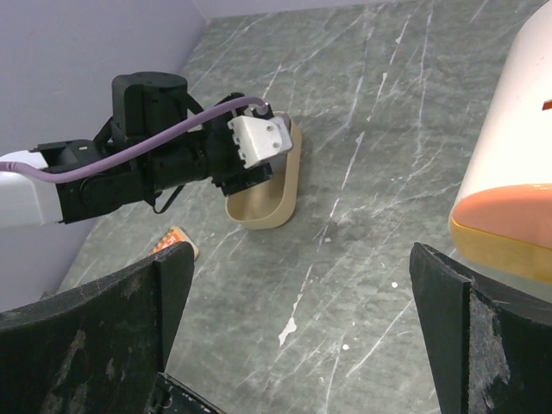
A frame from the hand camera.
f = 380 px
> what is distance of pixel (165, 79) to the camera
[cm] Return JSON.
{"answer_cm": 39.1}
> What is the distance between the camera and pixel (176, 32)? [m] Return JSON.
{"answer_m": 0.885}
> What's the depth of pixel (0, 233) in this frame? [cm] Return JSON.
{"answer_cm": 69.9}
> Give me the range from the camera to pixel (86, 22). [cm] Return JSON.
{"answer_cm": 73.4}
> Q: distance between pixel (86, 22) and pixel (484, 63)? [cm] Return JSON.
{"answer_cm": 70.4}
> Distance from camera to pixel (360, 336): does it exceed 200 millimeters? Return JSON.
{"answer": true}
